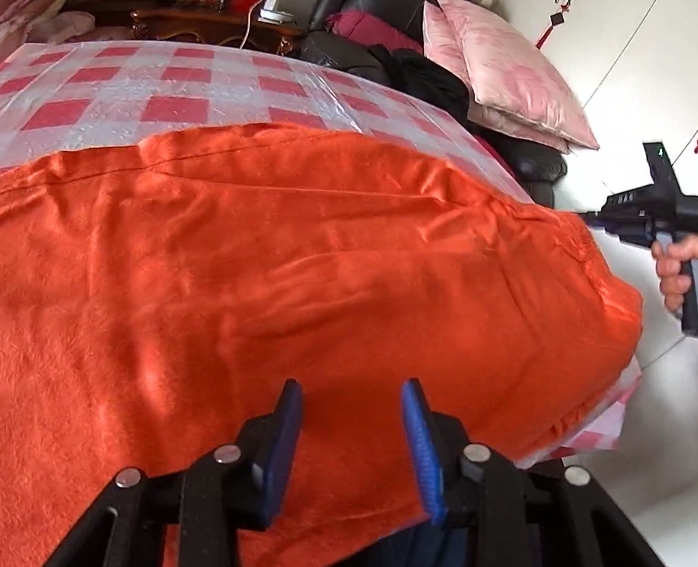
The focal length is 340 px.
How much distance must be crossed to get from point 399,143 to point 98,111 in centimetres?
30.4

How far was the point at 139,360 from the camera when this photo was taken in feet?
0.332

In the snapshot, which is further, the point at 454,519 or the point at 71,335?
the point at 71,335

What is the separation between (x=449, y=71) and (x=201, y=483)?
1.062 metres

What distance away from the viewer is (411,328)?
0.162 m

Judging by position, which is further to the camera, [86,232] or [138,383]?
[86,232]

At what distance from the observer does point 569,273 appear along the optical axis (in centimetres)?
27.3

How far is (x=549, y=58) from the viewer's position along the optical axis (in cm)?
98.4

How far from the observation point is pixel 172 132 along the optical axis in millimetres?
179

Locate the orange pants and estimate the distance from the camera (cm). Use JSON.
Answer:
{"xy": [256, 295], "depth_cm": 13.9}

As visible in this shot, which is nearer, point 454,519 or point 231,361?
point 454,519

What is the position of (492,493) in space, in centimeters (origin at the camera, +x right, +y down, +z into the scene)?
(3.1, 4.4, 5.8)

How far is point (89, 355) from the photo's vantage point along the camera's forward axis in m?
0.095

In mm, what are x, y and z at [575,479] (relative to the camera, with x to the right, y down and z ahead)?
(52, 44, 57)

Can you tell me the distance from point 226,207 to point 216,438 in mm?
113

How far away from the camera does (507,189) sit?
1.388ft

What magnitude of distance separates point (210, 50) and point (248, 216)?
1.324 feet

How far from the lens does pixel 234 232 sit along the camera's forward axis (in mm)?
157

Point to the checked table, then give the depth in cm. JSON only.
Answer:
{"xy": [178, 90], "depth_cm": 26.3}
